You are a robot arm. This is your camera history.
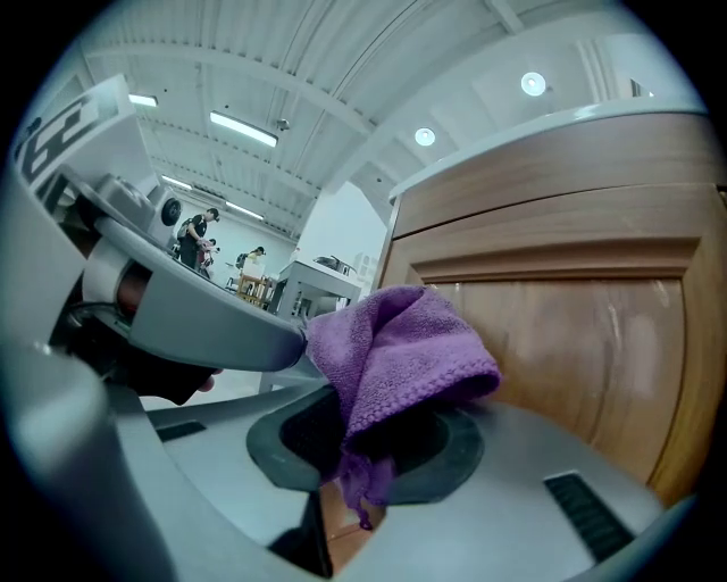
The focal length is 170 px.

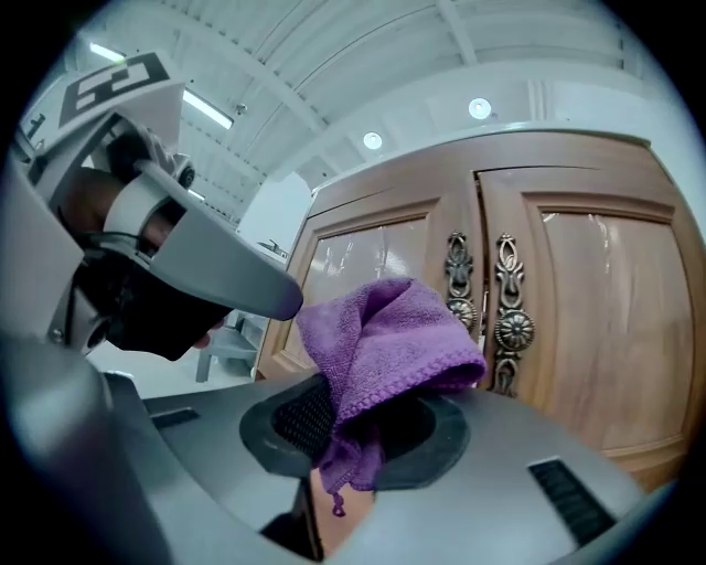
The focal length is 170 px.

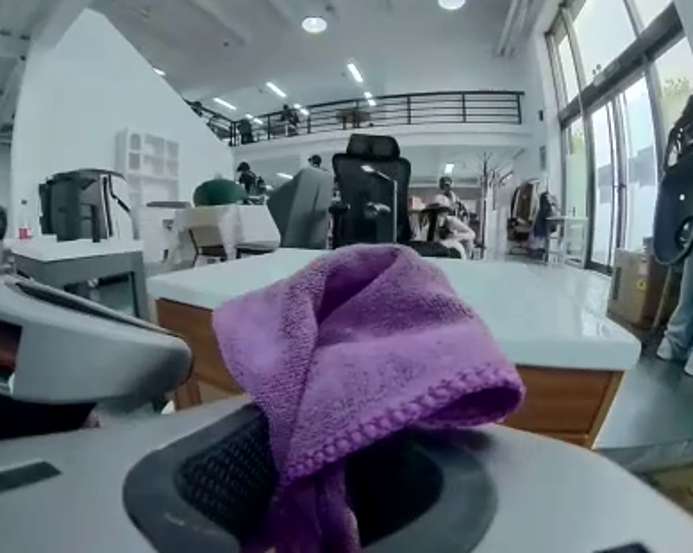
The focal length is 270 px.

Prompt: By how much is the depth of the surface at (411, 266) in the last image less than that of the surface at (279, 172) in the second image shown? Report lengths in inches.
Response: 94.9 inches

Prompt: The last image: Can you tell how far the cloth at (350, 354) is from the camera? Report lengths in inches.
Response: 3.4 inches

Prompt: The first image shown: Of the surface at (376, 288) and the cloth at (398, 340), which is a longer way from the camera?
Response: The surface at (376, 288)

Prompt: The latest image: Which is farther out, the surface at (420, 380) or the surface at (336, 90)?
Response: The surface at (336, 90)

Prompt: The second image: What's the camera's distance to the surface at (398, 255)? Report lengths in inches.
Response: 6.3 inches

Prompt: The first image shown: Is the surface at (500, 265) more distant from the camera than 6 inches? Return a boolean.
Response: False

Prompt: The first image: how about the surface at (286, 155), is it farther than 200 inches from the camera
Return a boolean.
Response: False

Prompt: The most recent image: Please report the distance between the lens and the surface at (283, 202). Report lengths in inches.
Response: 47.2 inches

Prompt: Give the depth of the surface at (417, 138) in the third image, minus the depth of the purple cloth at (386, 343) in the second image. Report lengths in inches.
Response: 205.5 inches

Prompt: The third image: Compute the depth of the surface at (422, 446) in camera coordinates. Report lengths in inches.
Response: 2.8 inches

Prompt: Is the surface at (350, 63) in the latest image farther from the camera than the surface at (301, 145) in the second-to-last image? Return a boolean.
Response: True

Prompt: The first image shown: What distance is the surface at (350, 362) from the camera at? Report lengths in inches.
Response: 3.4 inches

